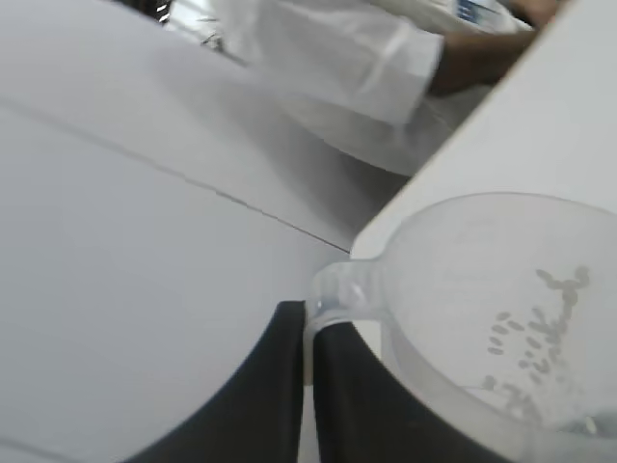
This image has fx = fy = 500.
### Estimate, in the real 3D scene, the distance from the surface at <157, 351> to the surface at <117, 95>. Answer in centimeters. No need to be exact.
About 40 centimeters apart.

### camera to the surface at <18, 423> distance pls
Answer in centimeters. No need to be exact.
Maybe 44 centimeters.

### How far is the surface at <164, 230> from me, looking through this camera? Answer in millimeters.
Maybe 638 millimeters.

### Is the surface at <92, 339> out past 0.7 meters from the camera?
No

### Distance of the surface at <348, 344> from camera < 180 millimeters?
Yes

